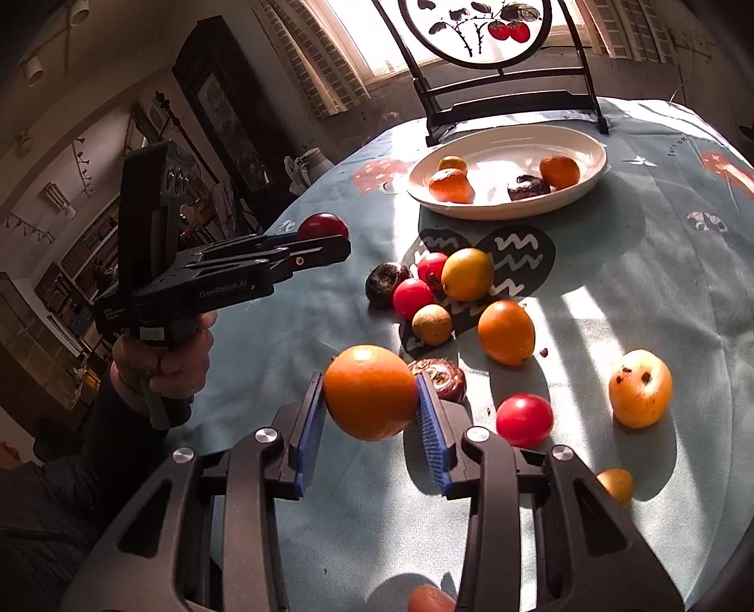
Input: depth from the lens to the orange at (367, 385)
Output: About 10.4 centimetres.
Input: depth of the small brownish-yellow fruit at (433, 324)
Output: About 19.0 centimetres.
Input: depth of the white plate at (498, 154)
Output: About 35.1 centimetres.
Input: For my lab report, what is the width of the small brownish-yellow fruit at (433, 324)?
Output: It measures about 2.6 centimetres.
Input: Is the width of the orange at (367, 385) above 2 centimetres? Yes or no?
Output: yes
